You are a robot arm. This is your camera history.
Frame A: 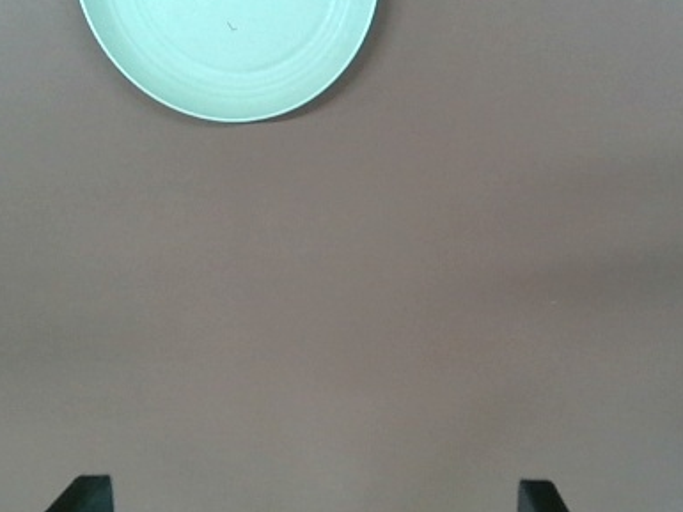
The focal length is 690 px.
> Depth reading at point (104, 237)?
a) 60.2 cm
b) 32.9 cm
a)
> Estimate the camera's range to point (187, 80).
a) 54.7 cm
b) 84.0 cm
a)
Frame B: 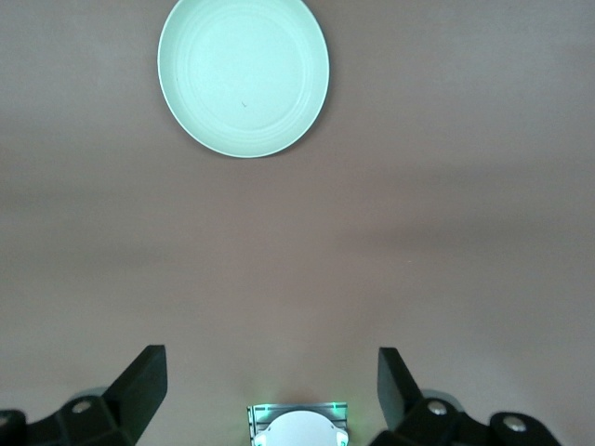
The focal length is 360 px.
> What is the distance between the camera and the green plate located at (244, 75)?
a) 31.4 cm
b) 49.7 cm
b)
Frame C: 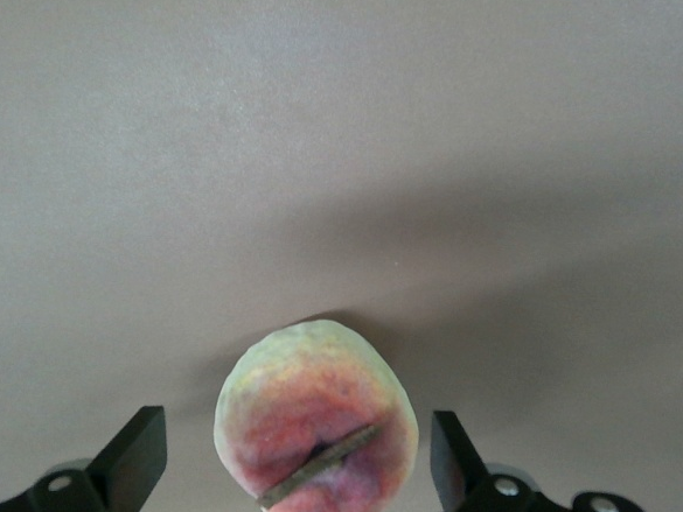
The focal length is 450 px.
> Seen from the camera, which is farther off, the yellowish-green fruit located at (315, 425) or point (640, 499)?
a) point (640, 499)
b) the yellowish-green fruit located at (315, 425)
a)
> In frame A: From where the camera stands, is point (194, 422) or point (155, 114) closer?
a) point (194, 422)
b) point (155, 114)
b)
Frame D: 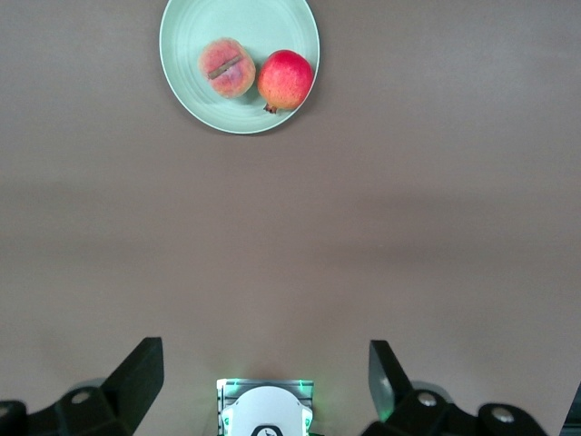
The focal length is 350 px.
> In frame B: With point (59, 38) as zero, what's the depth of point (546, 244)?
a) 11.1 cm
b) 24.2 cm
a)
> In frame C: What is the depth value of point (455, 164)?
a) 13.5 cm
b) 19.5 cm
b)
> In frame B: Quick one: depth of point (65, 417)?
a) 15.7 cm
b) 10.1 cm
b)
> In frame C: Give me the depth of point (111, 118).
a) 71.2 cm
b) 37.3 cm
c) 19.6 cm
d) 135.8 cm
c)
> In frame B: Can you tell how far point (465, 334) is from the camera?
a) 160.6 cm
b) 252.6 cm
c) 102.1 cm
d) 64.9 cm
d)
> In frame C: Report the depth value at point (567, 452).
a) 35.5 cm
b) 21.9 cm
b)
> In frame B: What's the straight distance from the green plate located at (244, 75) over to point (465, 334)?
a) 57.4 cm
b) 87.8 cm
a)
